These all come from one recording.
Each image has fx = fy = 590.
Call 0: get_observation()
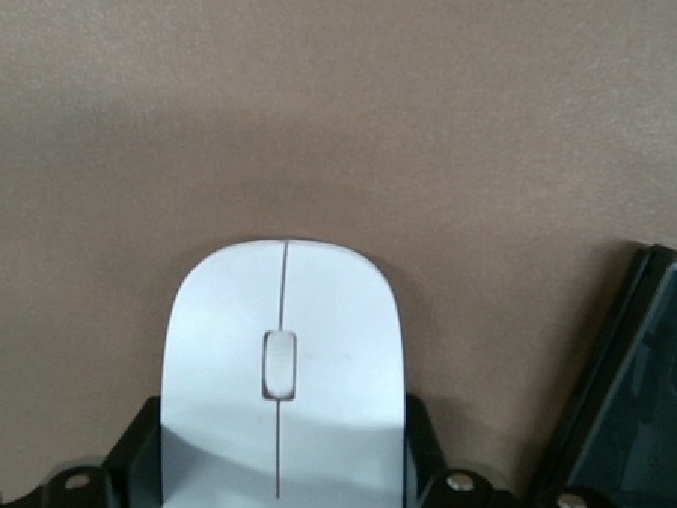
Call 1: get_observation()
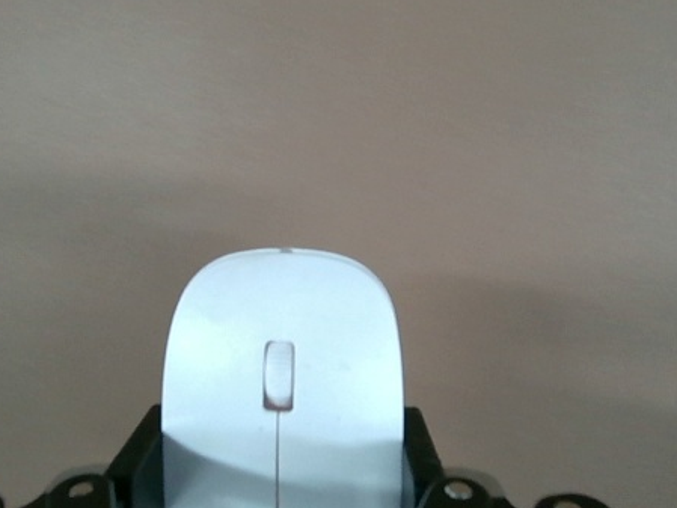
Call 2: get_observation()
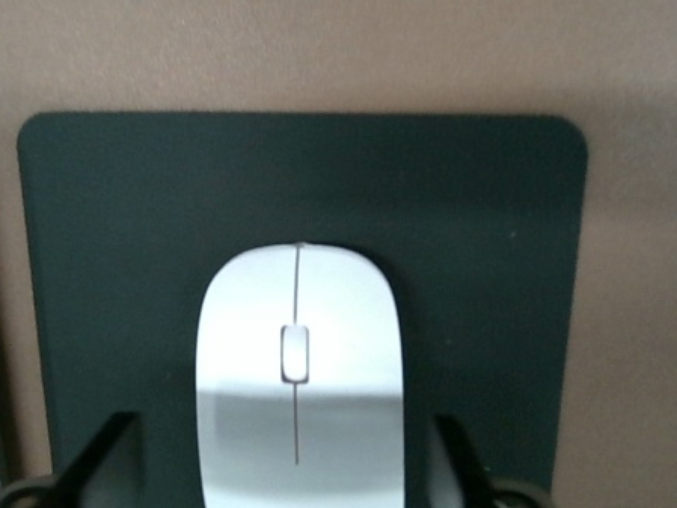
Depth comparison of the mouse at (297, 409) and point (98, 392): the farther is point (98, 392).
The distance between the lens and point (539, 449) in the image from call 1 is 25.4 centimetres.
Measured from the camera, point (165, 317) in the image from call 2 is 17.9 centimetres away.
